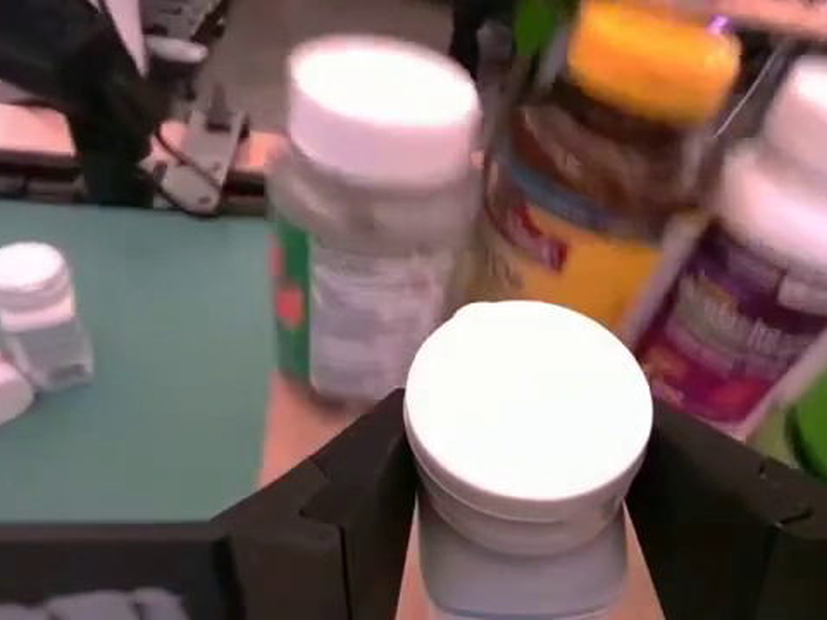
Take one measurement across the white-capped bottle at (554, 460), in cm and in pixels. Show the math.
Real size: about 3.2 cm
Opposite edges: (416, 460), (643, 460)
Size in the image = 643 - 416 = 227 px
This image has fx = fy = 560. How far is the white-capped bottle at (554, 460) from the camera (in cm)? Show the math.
Distance from the camera = focal length * real size / size in the image = 560 * 3.2 / 227 = 7.9 cm
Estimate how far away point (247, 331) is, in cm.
41.7
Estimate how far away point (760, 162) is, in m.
0.18
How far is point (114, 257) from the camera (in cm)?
44.1
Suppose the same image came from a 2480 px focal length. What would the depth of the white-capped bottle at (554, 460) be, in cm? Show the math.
Distance from the camera = focal length * real size / size in the image = 2480 * 3.2 / 227 = 35.0 cm
